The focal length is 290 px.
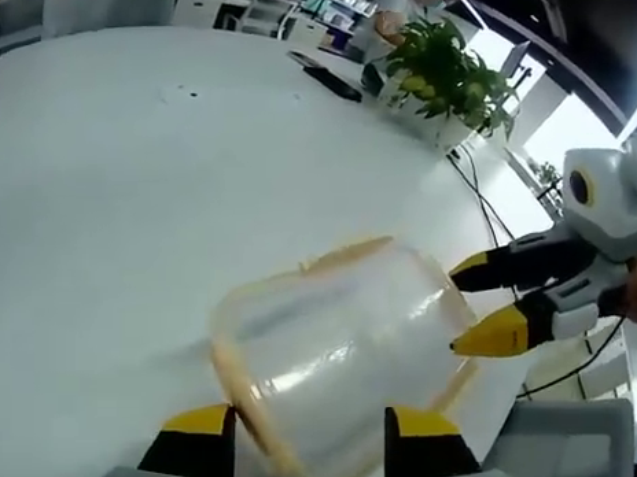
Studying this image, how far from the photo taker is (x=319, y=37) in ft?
8.937

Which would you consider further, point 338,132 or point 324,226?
point 338,132

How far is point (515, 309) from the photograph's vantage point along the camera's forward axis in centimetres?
13.9

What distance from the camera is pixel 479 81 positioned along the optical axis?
0.528 meters

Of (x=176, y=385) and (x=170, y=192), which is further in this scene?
(x=170, y=192)

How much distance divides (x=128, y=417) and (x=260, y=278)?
0.457 feet

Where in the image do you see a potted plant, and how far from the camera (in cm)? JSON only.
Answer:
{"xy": [446, 73], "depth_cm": 55.9}

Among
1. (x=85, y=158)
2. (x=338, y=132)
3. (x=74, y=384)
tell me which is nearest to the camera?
(x=74, y=384)

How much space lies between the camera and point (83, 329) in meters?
0.133

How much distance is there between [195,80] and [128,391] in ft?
1.522

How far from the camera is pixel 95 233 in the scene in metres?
0.177

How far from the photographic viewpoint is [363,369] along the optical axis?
0.171 meters

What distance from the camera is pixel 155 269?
185 millimetres

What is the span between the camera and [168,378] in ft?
0.469

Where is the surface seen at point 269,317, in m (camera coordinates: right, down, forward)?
(-0.031, 0.049, 0.175)

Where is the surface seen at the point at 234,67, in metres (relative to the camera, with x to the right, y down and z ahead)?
(-0.168, -0.356, 0.505)

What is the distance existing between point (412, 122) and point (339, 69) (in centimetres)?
38.2

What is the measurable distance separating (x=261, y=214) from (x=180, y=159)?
0.351 feet
